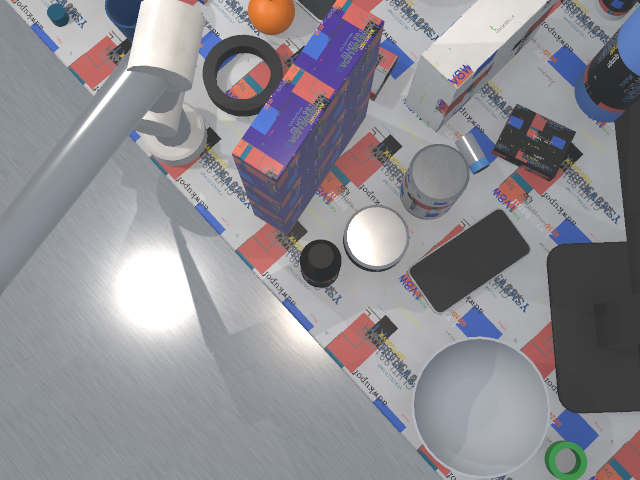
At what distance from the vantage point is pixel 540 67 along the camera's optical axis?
3.537 ft

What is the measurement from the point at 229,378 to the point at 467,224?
877mm

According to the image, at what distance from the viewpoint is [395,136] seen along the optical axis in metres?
1.059

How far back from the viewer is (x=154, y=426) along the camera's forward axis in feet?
5.660

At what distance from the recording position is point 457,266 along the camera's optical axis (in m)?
1.021

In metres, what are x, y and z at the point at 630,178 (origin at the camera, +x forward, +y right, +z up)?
(0.947, 0.379, 0.075)

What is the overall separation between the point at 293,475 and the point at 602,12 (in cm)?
113.8

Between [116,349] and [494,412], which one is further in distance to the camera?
[116,349]

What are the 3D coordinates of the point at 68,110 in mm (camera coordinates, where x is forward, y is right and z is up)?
(1850, -600, 309)

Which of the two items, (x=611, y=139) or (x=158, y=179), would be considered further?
(x=158, y=179)

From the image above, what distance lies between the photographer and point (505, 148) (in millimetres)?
1030

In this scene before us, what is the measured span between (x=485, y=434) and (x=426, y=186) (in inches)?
12.85

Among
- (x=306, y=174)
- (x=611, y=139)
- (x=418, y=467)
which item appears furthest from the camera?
(x=418, y=467)

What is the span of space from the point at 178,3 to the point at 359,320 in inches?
18.67

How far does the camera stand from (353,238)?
99.9 cm

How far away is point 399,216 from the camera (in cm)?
100.6

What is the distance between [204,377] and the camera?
5.723 ft

